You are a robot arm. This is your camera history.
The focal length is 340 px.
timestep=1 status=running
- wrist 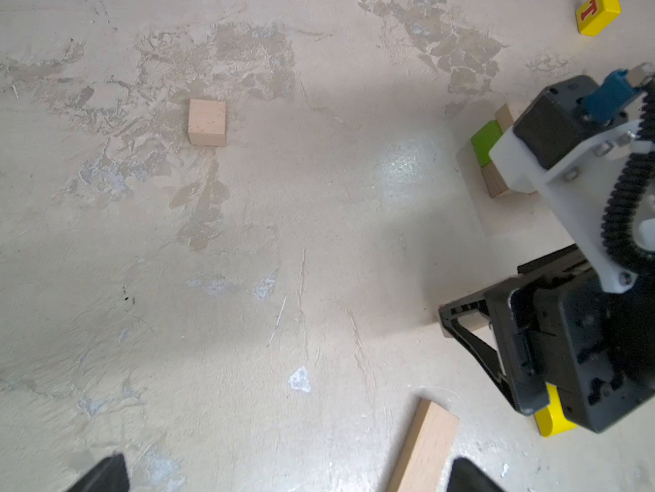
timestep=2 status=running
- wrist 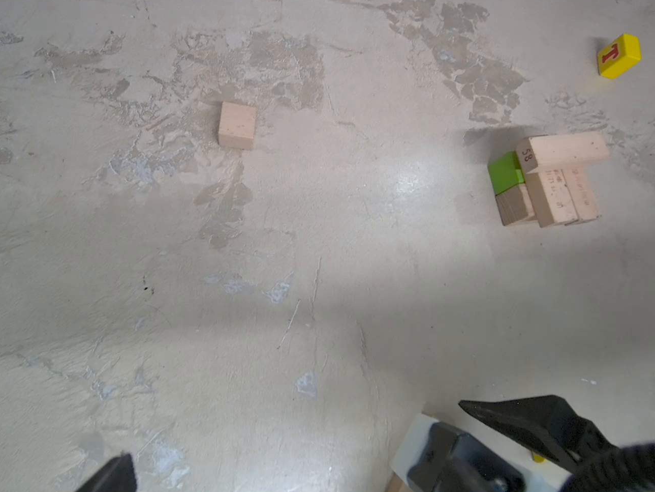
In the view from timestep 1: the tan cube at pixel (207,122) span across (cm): 3
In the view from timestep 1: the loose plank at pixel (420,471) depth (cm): 24
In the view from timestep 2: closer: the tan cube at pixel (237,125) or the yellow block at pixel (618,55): tan cube
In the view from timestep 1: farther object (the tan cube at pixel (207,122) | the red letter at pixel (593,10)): red letter
